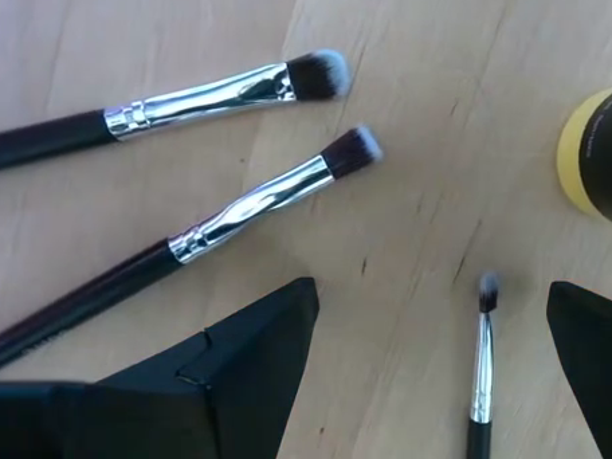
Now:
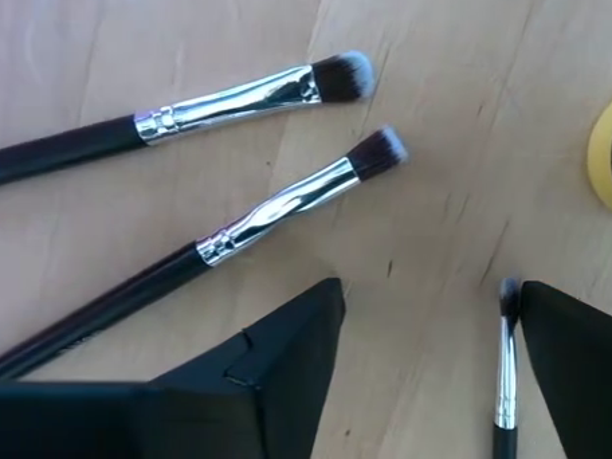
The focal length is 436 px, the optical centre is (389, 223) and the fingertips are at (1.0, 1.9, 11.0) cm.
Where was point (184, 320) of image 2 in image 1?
[155, 318]
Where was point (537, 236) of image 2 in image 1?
[509, 234]
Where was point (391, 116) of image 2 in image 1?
[365, 114]
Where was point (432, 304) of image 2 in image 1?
[407, 300]
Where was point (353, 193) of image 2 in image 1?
[327, 191]
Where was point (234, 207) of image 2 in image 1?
[207, 204]
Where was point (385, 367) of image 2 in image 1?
[360, 362]
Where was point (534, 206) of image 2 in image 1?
[506, 204]
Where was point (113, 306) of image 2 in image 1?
[80, 305]
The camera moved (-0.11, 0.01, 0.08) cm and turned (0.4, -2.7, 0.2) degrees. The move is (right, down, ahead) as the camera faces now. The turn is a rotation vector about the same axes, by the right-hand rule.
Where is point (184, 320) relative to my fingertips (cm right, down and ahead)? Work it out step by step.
Same point in image 1: (155, 318)
Lens distortion: small
Without the rotation = (155, 318) rotated by (-0.4, 2.7, -0.2) degrees = (181, 320)
Shift in x = 181 - 184 = -3 px, too small to triangulate
Depth: about 9.0 cm
Right of the camera = (x - centre x) * depth / focal length = (184 - 389) * 9.0 / 436 = -4.2 cm
Down from the camera = (y - centre y) * depth / focal length = (320 - 223) * 9.0 / 436 = 2.0 cm
Offset = (right, down, depth) - fingertips = (-4.2, 2.0, 9.0) - (1.0, 1.9, 11.0) = (-5.2, 0.1, -2.0) cm
Between the fingers? no
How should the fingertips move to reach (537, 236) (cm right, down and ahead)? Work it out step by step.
Same point in image 1: (509, 234)
Lens distortion: small
Without the rotation = (509, 234) rotated by (-0.4, 2.7, -0.2) degrees = (531, 237)
Shift in x = 531 - 537 = -6 px, too small to triangulate
Depth: about 9.6 cm
Right of the camera = (x - centre x) * depth / focal length = (537 - 389) * 9.6 / 436 = 3.3 cm
Down from the camera = (y - centre y) * depth / focal length = (236 - 223) * 9.6 / 436 = 0.3 cm
Offset = (right, down, depth) - fingertips = (3.3, 0.3, 9.6) - (1.0, 1.9, 11.0) = (2.3, -1.6, -1.4) cm
Between the fingers? no
